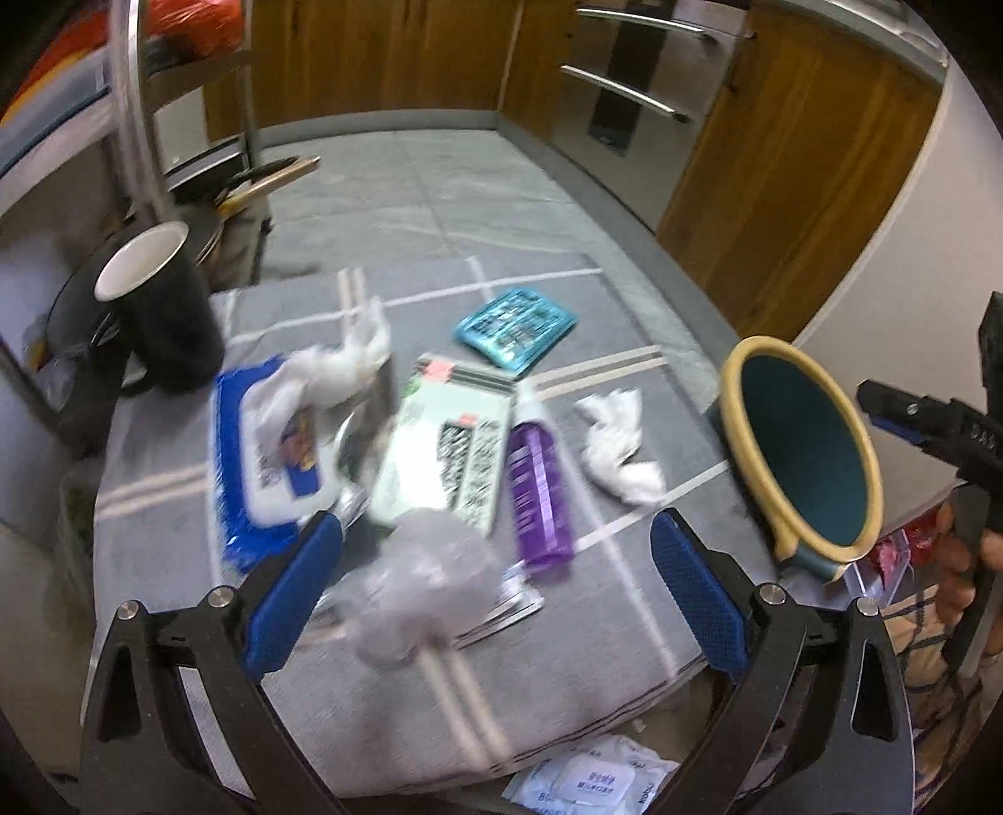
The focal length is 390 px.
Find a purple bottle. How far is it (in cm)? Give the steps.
Location: (540, 501)
Edge pixels: (510, 481), (560, 472)
Apparent span = √((560 - 510)² + (481 - 472)²) = 51 px
Actual span ≈ 3.1 cm
Depth = focal length × actual span / apparent span = 390 × 3.1 / 51 = 23.7 cm
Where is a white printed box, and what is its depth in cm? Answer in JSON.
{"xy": [451, 464], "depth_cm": 22.8}
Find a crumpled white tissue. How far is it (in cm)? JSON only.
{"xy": [621, 451], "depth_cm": 25.9}
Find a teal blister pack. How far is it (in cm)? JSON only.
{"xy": [513, 325], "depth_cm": 31.8}
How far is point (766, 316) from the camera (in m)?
0.55
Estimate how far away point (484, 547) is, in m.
0.17
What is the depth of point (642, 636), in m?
0.20
